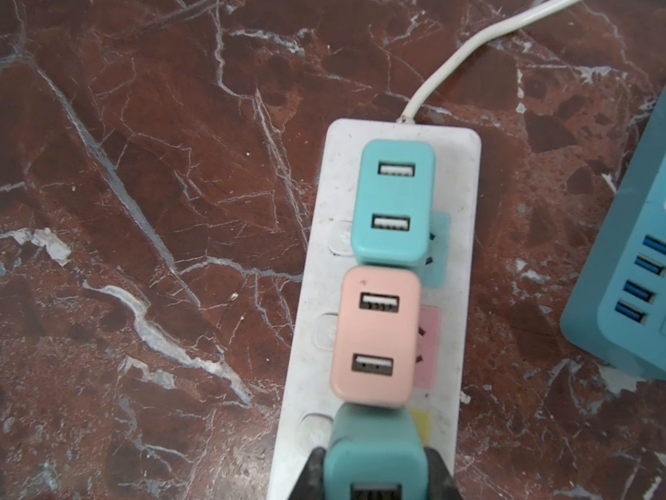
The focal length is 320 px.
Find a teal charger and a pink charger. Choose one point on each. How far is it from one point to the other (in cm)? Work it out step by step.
Teal charger: at (392, 199), depth ≈ 10.5 cm
Pink charger: at (375, 334), depth ≈ 9.8 cm
Offset across the image ≈ 4.1 cm
Depth offset = 10.5 - 9.8 = 0.7 cm
Total distance = sqrt(offset across the image^2 + depth offset^2) = sqrt(4.1^2 + 0.7^2) = 4.2 cm
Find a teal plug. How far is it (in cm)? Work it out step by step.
Pixel: (373, 466)
Opposite edges: (323, 482), (428, 482)
Apparent size = 428 - 323 = 105 px
Real size ≈ 2.6 cm
Depth = focal length * real size / apparent size = 320 * 2.6 / 105 = 7.9 cm
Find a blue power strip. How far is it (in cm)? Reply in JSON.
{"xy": [652, 311], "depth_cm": 13.5}
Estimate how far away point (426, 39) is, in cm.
20.2
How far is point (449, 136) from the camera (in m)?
0.157
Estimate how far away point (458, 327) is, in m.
0.141
